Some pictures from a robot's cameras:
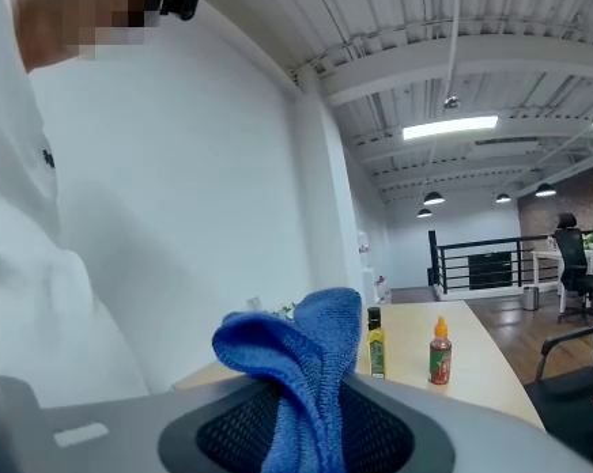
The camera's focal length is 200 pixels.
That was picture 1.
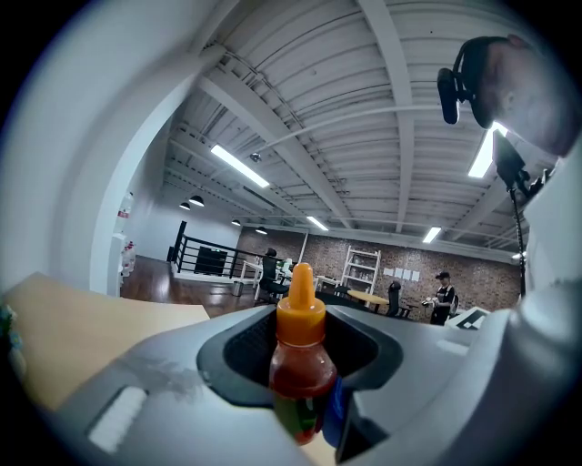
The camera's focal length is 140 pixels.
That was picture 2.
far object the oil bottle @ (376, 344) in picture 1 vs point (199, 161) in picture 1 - point (199, 161) in picture 1
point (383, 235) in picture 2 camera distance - 4.3 m
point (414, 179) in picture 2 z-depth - 1.9 m
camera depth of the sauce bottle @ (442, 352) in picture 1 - 0.4 m
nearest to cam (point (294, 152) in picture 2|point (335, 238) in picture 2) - point (294, 152) in picture 2
